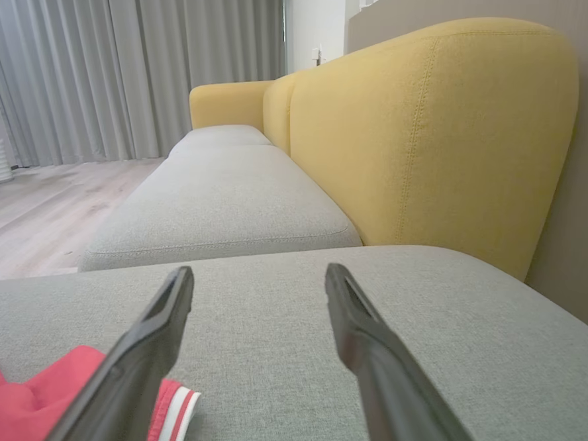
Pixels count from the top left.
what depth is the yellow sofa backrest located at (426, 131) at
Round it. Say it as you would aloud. fifty-six centimetres
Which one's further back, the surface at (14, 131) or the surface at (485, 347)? the surface at (14, 131)
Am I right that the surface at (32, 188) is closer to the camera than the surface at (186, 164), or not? nope
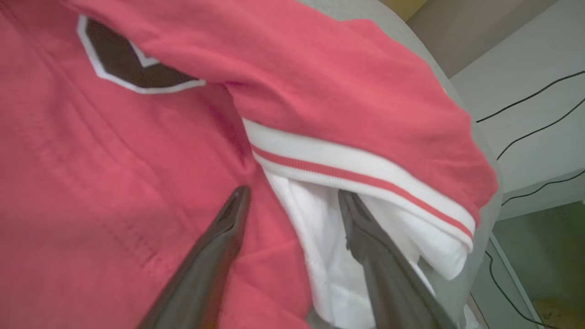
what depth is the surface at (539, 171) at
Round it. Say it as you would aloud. sixty-nine centimetres
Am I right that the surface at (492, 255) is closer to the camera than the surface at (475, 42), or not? nope
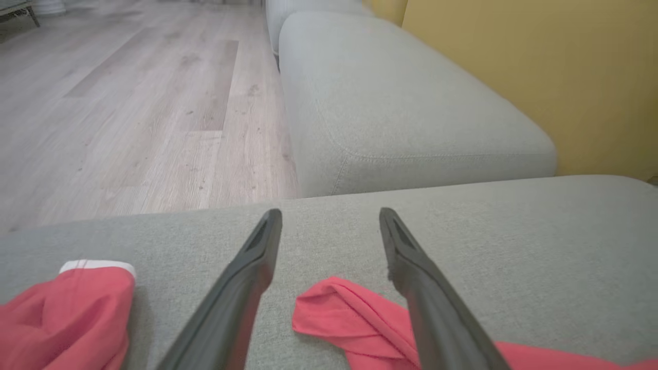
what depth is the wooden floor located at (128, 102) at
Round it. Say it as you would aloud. one hundred eleven centimetres
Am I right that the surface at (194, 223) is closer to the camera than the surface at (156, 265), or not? nope
